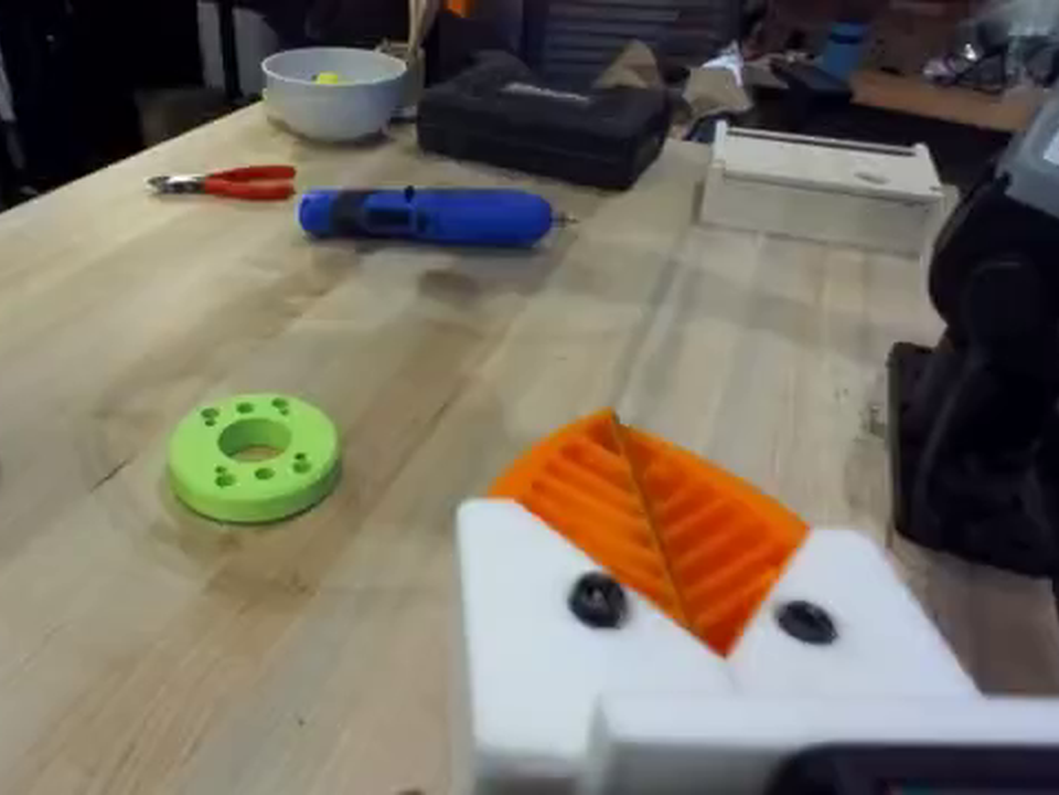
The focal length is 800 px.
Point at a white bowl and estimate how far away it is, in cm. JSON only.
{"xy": [334, 111], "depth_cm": 81.6}
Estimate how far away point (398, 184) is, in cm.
77.7
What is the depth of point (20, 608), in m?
0.354
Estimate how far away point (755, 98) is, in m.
1.489
